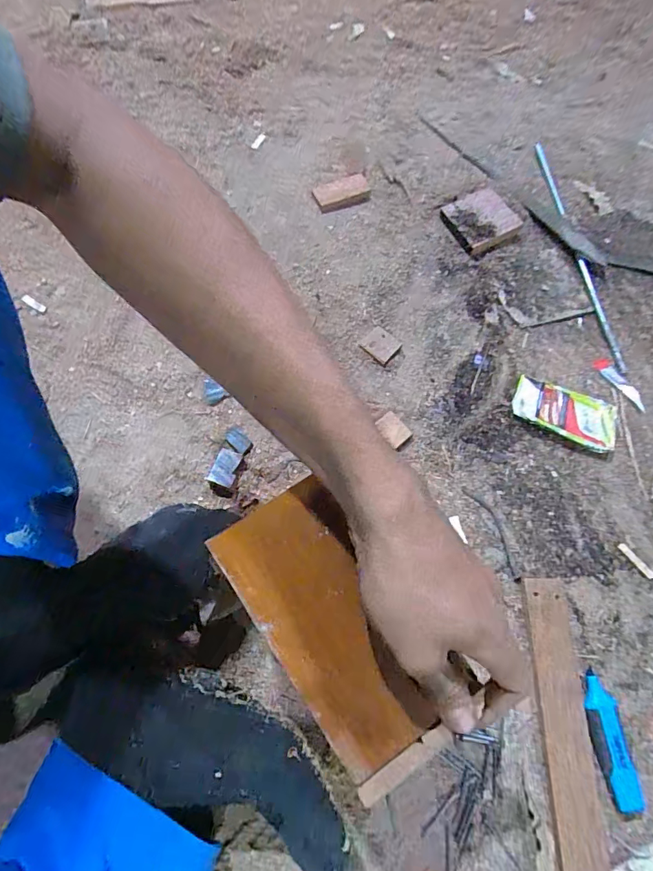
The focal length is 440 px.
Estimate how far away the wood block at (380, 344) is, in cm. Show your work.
Edges: (367, 333), (394, 357)
True size across the line of sight ≈ 4.2 cm
Size in the image = √((394 − 367)² + (357 − 333)²) = 36 px
Distance = focal length × true size ÷ size in the image = 440 × 4.2 ÷ 36 = 51.3 cm
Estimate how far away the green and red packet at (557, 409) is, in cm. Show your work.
Edges: (512, 398), (616, 432)
True size across the line of sight ≈ 11.8 cm
Size in the image = √((616 − 512)² + (432 − 398)²) = 109 px
Distance = focal length × true size ÷ size in the image = 440 × 11.8 ÷ 109 = 47.6 cm
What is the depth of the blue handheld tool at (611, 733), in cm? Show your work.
Edges: (588, 669), (633, 816)
True size across the line of sight ≈ 12.8 cm
Size in the image = √((633 − 588)² + (816 − 669)²) = 154 px
Distance = focal length × true size ÷ size in the image = 440 × 12.8 ÷ 154 = 36.6 cm
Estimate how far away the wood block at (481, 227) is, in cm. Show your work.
Edges: (453, 237), (510, 206)
True size across the line of sight ≈ 8.4 cm
Size in the image = √((510 − 453)² + (237 − 206)²) = 65 px
Distance = focal length × true size ÷ size in the image = 440 × 8.4 ÷ 65 = 56.9 cm
